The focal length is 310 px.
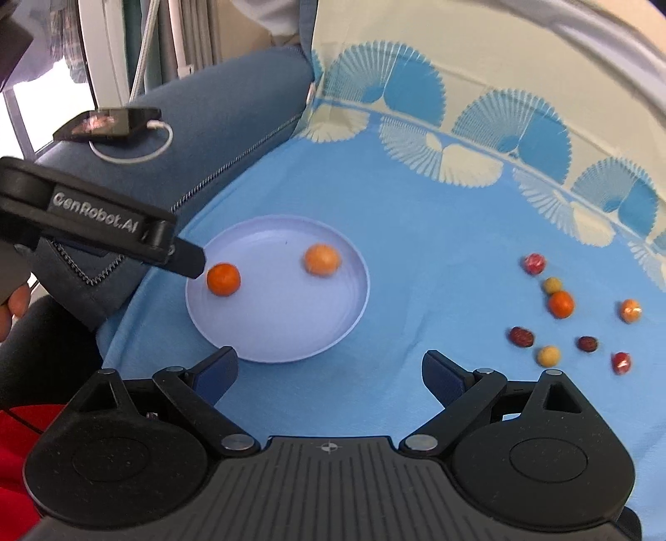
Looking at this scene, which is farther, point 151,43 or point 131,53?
point 131,53

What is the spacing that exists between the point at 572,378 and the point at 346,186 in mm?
432

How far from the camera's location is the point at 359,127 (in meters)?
0.605

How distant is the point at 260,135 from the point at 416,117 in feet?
1.073

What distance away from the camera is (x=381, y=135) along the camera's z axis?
59.0 centimetres

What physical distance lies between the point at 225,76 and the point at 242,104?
3.11 inches

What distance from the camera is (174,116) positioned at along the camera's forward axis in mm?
336

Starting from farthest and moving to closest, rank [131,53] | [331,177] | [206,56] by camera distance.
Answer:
[206,56] → [131,53] → [331,177]

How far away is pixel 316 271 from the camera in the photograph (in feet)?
1.157

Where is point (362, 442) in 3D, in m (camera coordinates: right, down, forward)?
(0.007, 0.034, 0.058)

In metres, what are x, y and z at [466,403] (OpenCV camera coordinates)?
(0.036, 0.032, 0.072)

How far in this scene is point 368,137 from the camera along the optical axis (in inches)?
23.26

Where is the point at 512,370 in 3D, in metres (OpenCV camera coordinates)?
(0.202, 0.101, 0.293)

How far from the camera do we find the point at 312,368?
29.0 cm

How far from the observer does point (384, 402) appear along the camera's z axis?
10.65 inches

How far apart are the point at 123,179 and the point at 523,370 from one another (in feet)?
1.633

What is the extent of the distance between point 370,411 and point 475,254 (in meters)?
0.267

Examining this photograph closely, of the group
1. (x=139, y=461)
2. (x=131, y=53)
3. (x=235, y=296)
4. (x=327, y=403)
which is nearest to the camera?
(x=139, y=461)

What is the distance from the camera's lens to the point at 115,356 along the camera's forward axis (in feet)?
0.860

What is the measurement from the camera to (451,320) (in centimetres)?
33.2

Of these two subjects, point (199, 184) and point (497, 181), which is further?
point (497, 181)

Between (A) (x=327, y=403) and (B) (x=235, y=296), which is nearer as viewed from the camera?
(A) (x=327, y=403)

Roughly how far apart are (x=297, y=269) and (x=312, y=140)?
1.133ft
